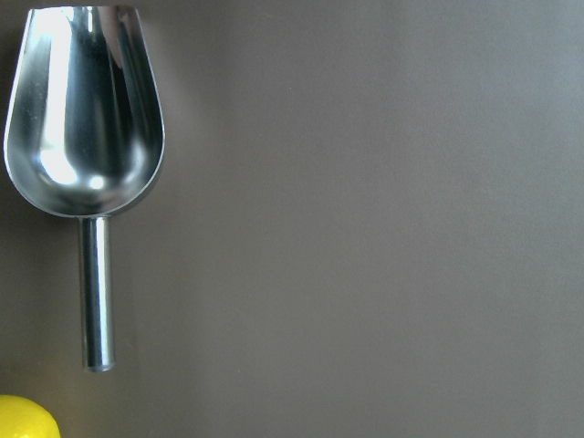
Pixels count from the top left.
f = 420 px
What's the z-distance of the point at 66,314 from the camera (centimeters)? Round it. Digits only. 31
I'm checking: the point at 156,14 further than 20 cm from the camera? Yes
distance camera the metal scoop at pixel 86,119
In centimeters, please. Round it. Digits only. 28
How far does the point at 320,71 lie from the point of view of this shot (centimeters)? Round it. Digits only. 31
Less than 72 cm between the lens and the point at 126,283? Yes
